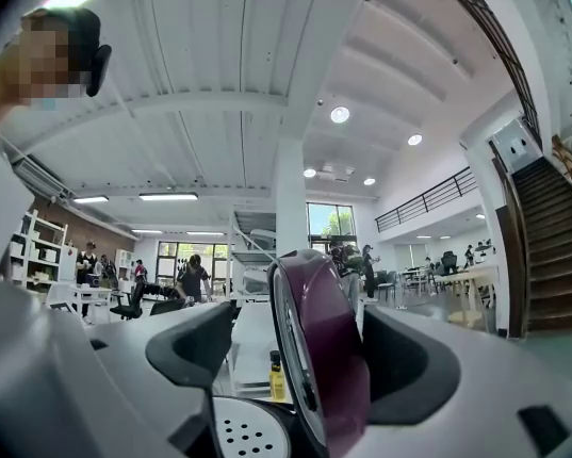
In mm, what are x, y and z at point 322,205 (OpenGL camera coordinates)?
(1775, 1184, -7729)

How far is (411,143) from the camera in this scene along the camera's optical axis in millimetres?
4297

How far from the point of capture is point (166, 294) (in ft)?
11.12

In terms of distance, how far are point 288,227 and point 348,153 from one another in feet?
20.30

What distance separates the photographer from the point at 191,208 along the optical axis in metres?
4.00

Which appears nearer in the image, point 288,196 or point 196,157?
point 288,196

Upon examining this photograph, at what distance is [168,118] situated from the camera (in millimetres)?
1507

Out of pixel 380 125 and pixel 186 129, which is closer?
pixel 186 129

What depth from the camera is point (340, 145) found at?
5.66m

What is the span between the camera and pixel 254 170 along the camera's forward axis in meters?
2.69

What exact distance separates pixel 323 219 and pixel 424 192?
456.4 cm

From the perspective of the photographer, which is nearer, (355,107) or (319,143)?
(355,107)

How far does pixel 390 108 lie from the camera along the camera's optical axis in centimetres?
412.9

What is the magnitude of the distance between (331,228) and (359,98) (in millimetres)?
5471

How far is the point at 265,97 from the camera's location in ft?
4.42

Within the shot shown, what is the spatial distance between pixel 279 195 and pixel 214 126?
4.265 feet

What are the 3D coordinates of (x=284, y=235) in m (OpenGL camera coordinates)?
(-0.010, -0.060, -1.396)
